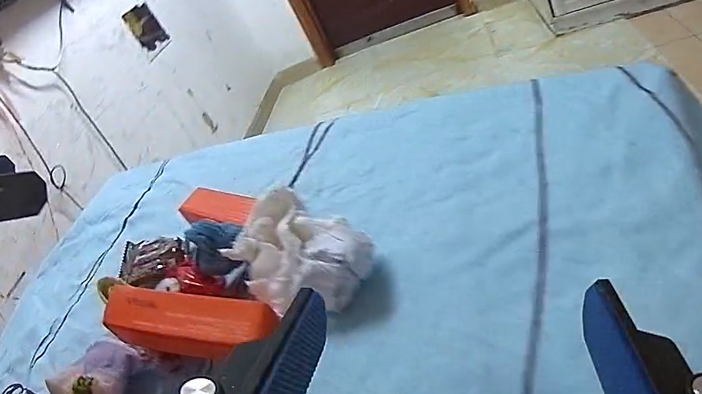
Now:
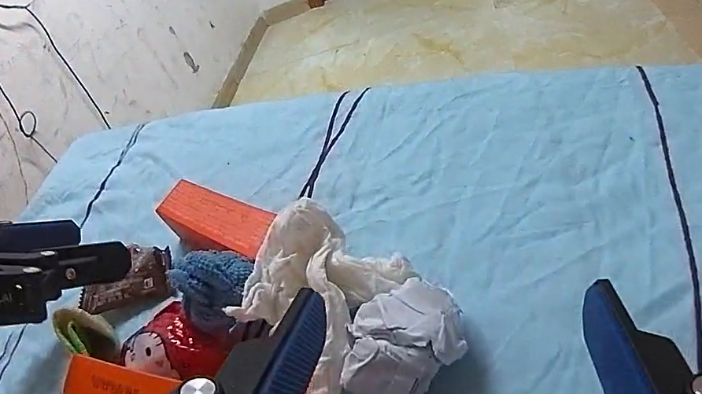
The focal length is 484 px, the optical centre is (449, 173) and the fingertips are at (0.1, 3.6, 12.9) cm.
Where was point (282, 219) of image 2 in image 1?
[261, 198]
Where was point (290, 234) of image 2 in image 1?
[268, 206]
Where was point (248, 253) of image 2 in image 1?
[240, 222]
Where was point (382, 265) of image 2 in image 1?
[327, 222]
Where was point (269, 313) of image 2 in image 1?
[251, 256]
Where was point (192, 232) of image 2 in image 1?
[203, 217]
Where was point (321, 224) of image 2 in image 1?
[289, 200]
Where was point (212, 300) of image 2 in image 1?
[213, 248]
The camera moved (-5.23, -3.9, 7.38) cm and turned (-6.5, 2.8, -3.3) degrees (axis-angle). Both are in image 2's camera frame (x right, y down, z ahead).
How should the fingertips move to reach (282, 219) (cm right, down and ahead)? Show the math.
In image 1: (261, 198)
Lens distortion: small
Without the rotation = (261, 198) rotated by (6.5, -2.8, 3.3) degrees = (233, 131)
Shift in y = 131 - 219 = -88 px
Pixels from centre = 131 - 173 = -42 px
Depth = (focal length * move down - pixels from centre * move ahead) / shift = (484 * (-3.9) - (-42) * 7.38) / (-88) = (-1887.6 - (-309.96)) / (-88) = -1577.64 / (-88) = 17.9 cm
Right of the camera ~ -6.5 cm
Down from the camera ~ 1.8 cm
Offset = (right, down, depth) - fingertips = (-6.5, 1.8, 17.9) - (0.1, 3.6, 12.9) = (-6.6, -1.8, 5.0) cm
Between the fingers? no
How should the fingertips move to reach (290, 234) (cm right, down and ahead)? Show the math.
In image 1: (268, 206)
Lens distortion: small
Without the rotation = (268, 206) rotated by (6.5, -2.8, 3.3) degrees = (240, 140)
Shift in y = 140 - 234 = -94 px
Pixels from centre = 140 - 173 = -33 px
Depth = (focal length * move down - pixels from centre * move ahead) / shift = (484 * (-3.9) - (-33) * 7.38) / (-94) = (-1887.6 - (-243.54)) / (-94) = -1644.06 / (-94) = 17.5 cm
Right of the camera ~ -6.0 cm
Down from the camera ~ 2.3 cm
Offset = (right, down, depth) - fingertips = (-6.0, 2.3, 17.5) - (0.1, 3.6, 12.9) = (-6.1, -1.3, 4.6) cm
Between the fingers? no
